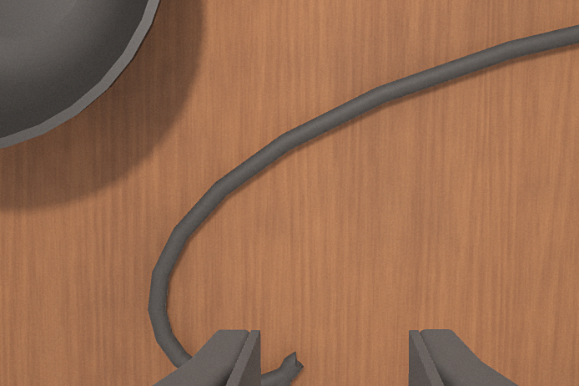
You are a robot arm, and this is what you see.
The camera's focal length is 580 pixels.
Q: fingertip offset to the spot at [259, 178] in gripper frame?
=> Left: 0.028 metres / up: 0.043 metres / forward: 0.085 metres.
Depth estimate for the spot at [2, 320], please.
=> 0.222 metres.
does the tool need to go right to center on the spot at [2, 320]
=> No.
